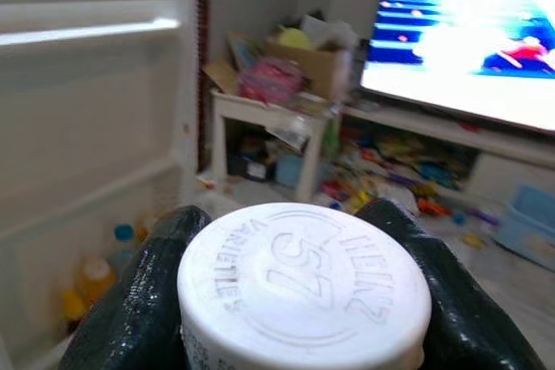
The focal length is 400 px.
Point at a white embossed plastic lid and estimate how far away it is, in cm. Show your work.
Location: (296, 286)
Edge pixels: (178, 280), (428, 295)
Span in pixels = √((428 − 178)² + (295 − 280)²) = 250 px
Real span ≈ 3.8 cm
Depth = focal length × real span ÷ span in pixels = 400 × 3.8 ÷ 250 = 6.1 cm
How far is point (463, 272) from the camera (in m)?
0.069
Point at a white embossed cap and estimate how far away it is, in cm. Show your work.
Location: (305, 306)
Edge pixels: (182, 322), (427, 322)
Span in pixels = 427 − 182 = 245 px
Real span ≈ 3.5 cm
Depth = focal length × real span ÷ span in pixels = 400 × 3.5 ÷ 245 = 5.7 cm
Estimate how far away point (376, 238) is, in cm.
6.9
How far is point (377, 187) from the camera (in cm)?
177.2
